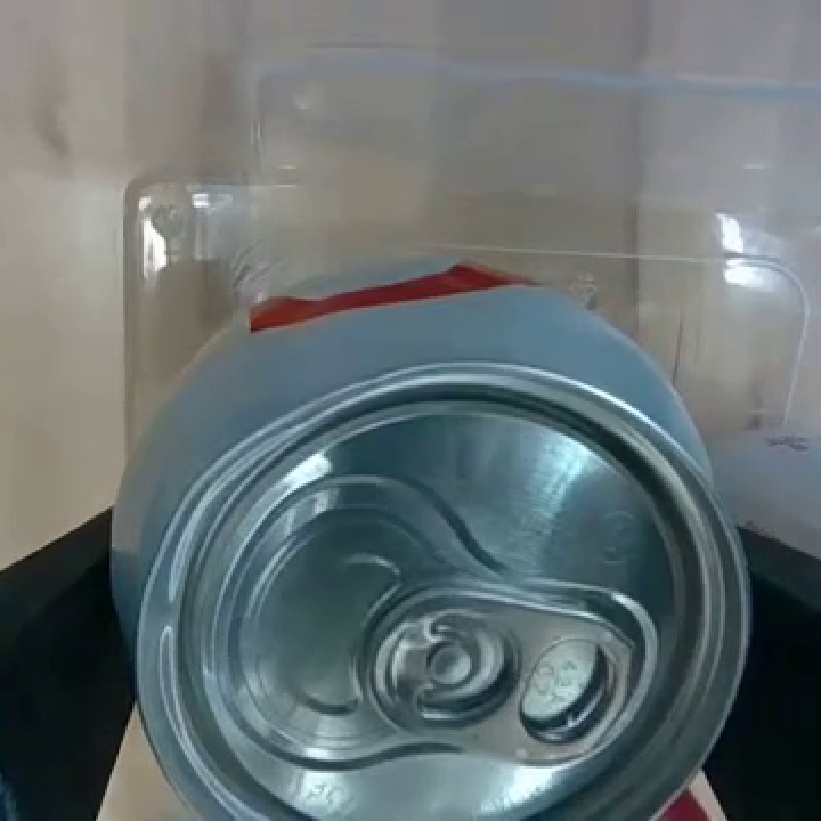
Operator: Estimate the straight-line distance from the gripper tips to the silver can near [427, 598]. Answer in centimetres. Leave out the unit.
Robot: 3.3
